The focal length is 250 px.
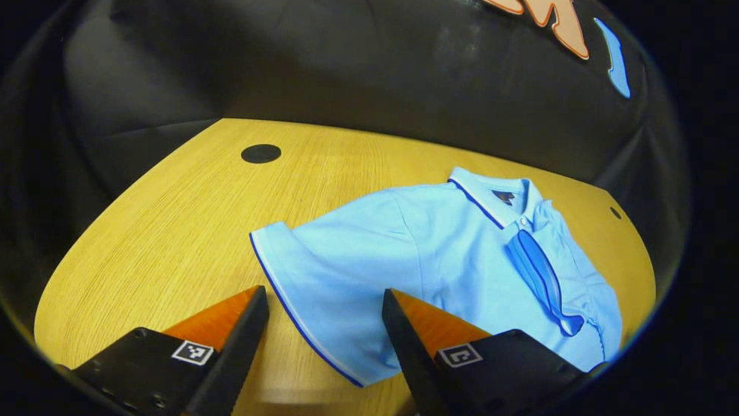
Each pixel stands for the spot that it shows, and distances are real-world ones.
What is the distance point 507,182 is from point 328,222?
282mm

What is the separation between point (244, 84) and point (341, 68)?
0.536 feet

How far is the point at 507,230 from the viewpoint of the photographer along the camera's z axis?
237mm

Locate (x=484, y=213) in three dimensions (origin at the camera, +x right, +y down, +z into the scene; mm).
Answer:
(134, 9, 258)

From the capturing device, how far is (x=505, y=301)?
0.167 meters

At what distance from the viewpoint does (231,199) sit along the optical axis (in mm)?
206

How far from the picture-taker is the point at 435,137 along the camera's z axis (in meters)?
0.392

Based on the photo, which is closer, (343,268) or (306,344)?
(306,344)

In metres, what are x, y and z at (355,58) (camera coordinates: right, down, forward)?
(-0.010, -0.252, 0.295)

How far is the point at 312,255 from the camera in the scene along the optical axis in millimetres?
165

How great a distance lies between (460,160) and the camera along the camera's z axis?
36.1cm

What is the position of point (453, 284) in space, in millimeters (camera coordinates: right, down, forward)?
(69, 69, 178)

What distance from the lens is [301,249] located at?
0.540 feet

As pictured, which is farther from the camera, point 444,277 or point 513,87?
point 513,87

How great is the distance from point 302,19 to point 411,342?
1.406ft

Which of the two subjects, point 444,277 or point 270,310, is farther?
point 444,277

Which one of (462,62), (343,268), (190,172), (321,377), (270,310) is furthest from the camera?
(462,62)

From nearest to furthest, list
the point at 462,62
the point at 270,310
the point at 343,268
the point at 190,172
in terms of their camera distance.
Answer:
the point at 270,310, the point at 343,268, the point at 190,172, the point at 462,62

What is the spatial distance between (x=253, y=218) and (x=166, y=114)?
0.359 m

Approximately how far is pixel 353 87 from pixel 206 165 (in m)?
0.250

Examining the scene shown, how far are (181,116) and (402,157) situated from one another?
406 mm

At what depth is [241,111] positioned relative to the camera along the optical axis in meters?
0.344

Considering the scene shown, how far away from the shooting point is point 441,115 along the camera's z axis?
1.189ft
